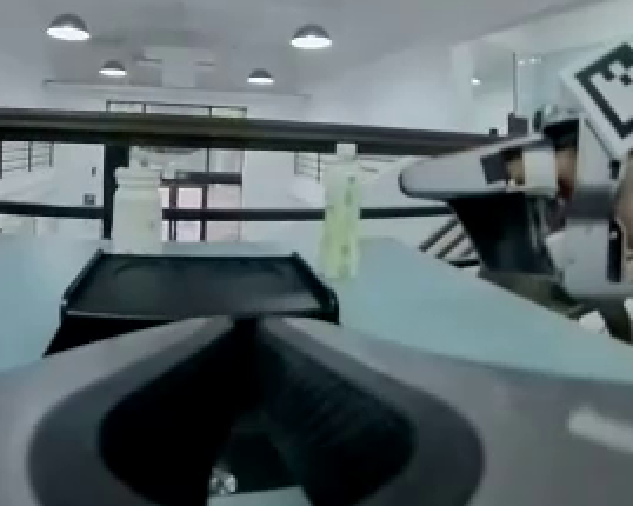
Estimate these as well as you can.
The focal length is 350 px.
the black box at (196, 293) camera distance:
13.6 inches.
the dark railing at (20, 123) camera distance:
22.5 inches.
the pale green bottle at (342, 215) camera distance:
22.5 inches.
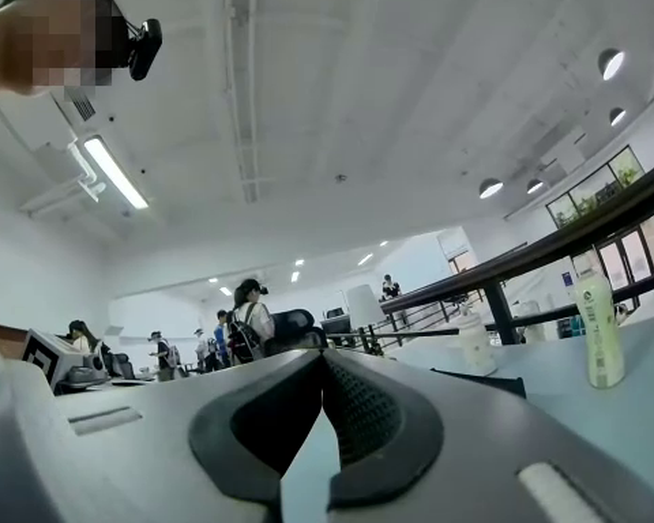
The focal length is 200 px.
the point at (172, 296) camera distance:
163.9 inches.
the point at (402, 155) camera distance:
149.3 inches.
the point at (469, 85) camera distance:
91.1 inches.
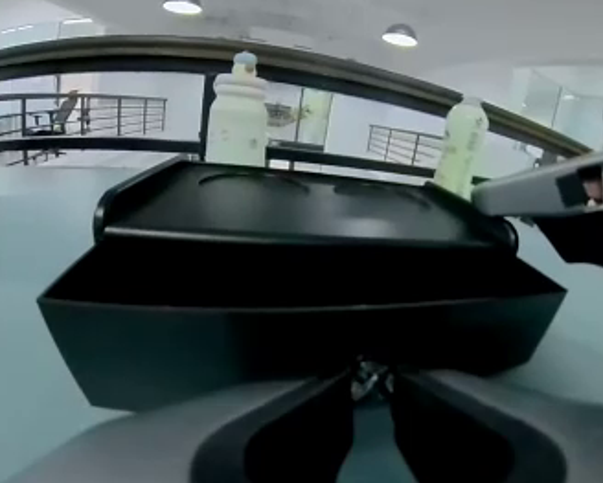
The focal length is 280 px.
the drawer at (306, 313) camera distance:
4.3 inches.
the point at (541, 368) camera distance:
5.5 inches.
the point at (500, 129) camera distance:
26.2 inches.
